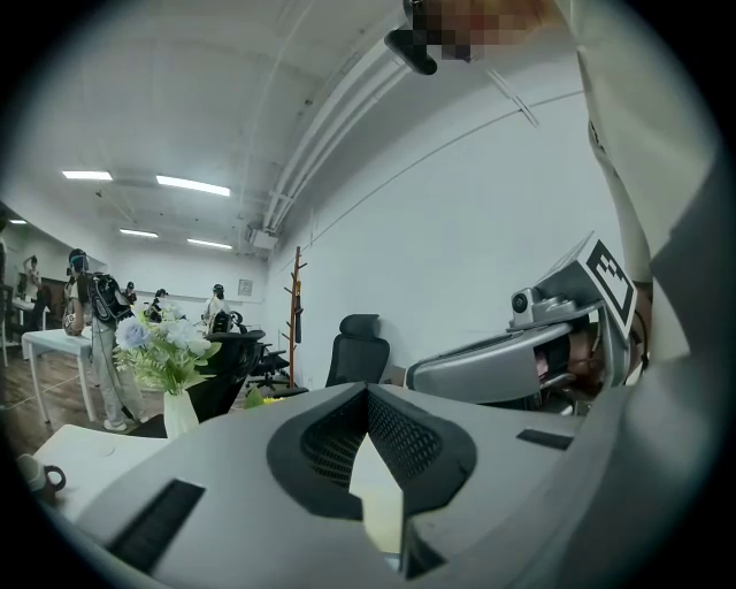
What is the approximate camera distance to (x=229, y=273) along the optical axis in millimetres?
4552

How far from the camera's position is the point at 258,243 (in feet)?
12.786

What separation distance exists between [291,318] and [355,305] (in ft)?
1.809

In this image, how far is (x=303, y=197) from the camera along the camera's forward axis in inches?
124.38

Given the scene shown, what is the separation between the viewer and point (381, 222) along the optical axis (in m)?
1.247

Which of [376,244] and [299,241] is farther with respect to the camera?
[299,241]

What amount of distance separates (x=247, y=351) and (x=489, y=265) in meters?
1.004

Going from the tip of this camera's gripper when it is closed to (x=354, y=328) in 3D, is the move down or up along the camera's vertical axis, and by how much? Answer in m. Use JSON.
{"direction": "down", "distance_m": 0.193}

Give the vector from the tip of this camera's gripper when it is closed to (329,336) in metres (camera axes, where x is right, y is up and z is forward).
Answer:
(-0.375, -0.389, 1.557)

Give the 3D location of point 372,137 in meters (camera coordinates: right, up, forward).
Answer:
(0.058, 1.629, 1.469)

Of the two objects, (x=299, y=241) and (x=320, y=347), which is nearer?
(x=320, y=347)

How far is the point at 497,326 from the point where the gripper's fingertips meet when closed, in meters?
0.730

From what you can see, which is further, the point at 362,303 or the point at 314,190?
the point at 314,190

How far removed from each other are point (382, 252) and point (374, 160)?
3.183ft

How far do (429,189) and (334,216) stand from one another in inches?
49.14

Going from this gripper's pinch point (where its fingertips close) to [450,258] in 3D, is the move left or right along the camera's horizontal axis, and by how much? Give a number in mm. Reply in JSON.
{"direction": "right", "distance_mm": 409}

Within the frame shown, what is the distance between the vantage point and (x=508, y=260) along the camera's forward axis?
1.952 ft

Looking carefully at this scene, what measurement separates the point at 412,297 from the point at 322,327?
1.177 metres

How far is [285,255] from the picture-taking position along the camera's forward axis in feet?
11.595

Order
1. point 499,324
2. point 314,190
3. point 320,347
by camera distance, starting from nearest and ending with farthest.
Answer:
1. point 499,324
2. point 320,347
3. point 314,190

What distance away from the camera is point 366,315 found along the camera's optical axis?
1.151 m

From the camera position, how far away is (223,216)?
10.864ft

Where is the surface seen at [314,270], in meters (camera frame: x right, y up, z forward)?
(-0.668, 0.270, 2.165)

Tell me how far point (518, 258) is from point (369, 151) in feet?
5.492

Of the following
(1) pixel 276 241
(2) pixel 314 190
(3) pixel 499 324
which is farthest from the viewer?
(1) pixel 276 241

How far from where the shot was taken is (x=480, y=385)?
75 millimetres

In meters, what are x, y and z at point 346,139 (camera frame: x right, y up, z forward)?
(-0.280, 2.157, 1.981)
